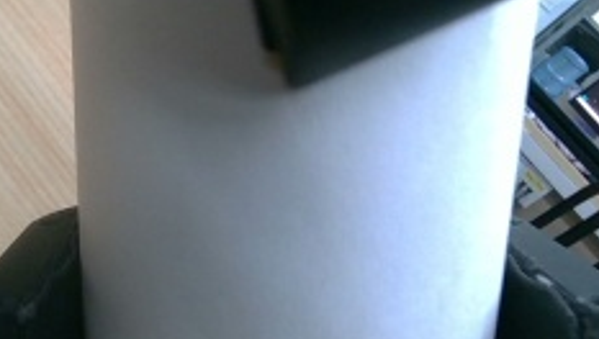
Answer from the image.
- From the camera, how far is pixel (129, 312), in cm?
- approximately 6.5 centimetres
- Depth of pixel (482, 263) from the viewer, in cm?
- approximately 6.8 centimetres
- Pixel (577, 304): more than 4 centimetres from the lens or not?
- yes
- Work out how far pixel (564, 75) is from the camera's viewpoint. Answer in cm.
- approximately 465.1 centimetres
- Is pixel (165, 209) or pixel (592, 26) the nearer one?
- pixel (165, 209)
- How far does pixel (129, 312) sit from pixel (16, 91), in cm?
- approximately 17.2 centimetres
